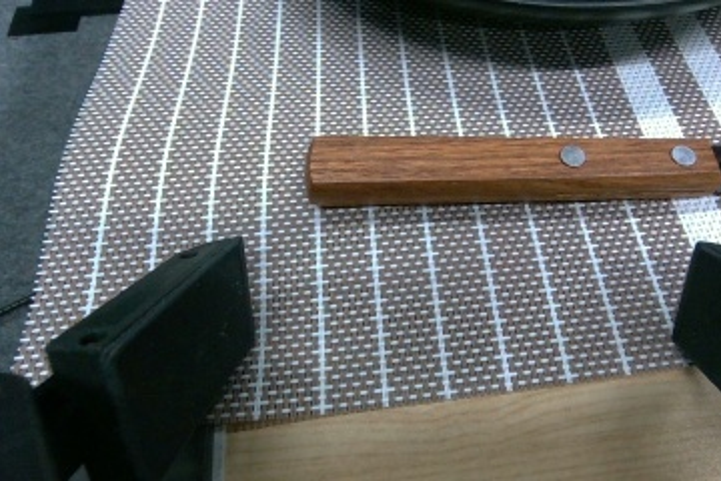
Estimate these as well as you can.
The physical width of the wooden handle at <367, 171> comes out to 1.5 centimeters.
